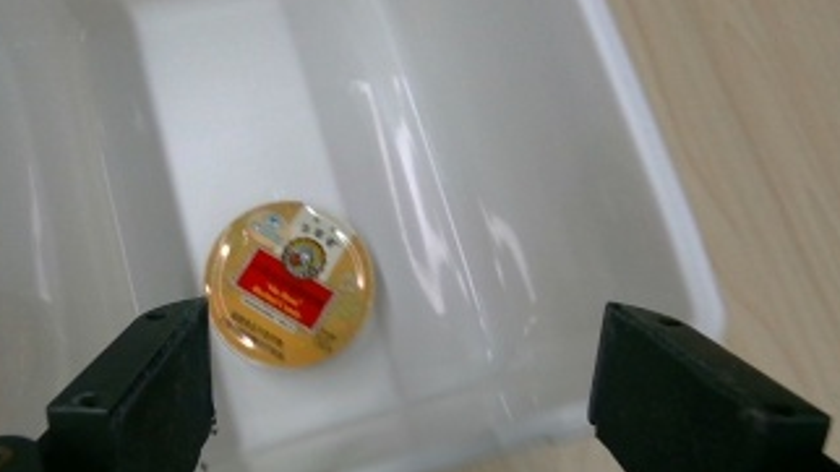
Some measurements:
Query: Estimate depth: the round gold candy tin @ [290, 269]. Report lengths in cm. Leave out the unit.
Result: 24.3
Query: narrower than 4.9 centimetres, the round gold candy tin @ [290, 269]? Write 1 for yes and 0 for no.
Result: 0
